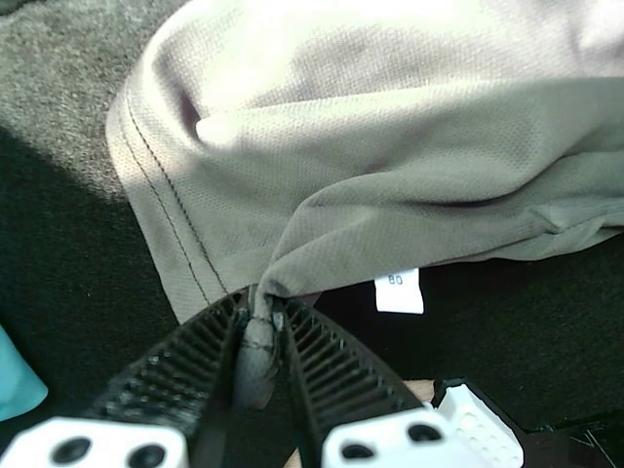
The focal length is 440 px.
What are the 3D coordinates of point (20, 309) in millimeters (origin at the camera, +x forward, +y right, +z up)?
(207, -130, -38)

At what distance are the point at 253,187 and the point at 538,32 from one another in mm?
105

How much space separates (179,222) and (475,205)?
0.11 m

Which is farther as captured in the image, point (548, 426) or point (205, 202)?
point (548, 426)

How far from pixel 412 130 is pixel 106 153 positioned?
0.12m

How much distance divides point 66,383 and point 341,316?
0.469 ft

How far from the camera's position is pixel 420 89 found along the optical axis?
0.14 m

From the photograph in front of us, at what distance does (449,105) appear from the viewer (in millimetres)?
139

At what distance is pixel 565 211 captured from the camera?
161 millimetres

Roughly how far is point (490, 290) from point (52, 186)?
193 mm

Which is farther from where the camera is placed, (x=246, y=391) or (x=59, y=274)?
(x=59, y=274)

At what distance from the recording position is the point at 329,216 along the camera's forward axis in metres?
0.15

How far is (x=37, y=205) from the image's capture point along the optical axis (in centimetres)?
18.7

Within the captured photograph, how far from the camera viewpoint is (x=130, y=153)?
16.2cm

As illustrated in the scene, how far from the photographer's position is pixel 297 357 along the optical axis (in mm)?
102

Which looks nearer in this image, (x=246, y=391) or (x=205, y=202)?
(x=246, y=391)

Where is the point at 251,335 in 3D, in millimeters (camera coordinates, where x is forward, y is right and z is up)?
(119, -13, -29)

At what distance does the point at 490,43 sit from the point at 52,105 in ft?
0.52

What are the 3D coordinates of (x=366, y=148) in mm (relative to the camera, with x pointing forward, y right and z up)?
(146, 21, 26)

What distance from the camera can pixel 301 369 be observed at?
9.8 cm

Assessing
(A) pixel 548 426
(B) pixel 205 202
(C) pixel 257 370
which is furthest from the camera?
(A) pixel 548 426

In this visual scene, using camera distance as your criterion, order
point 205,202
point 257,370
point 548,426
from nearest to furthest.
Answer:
point 257,370, point 205,202, point 548,426

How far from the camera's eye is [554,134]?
142 mm
